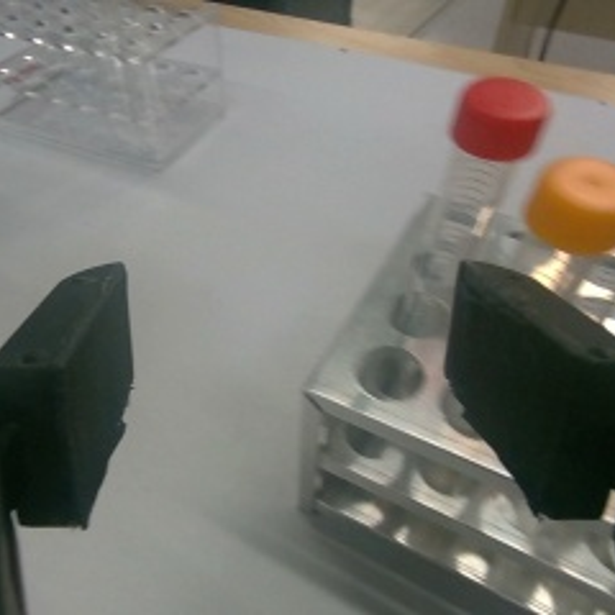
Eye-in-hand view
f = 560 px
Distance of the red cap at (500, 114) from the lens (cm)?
12.6 centimetres
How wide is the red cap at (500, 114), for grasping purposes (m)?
0.018 metres
